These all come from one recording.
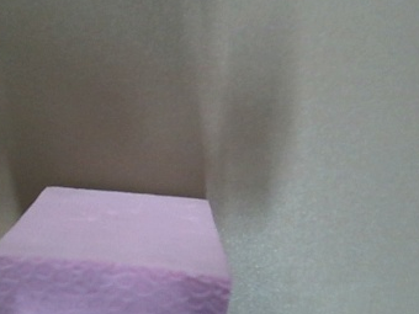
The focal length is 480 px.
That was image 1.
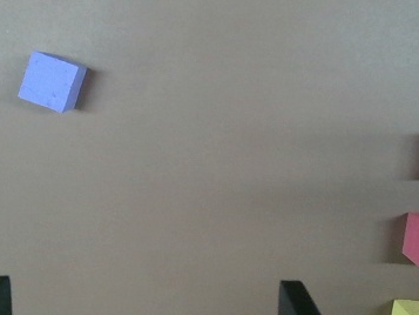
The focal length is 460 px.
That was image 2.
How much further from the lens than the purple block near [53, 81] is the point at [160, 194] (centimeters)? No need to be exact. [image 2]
9
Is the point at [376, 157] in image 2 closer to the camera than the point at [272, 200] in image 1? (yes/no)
No.
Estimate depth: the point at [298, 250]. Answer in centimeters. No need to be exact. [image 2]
65
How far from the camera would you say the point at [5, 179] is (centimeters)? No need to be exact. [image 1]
17
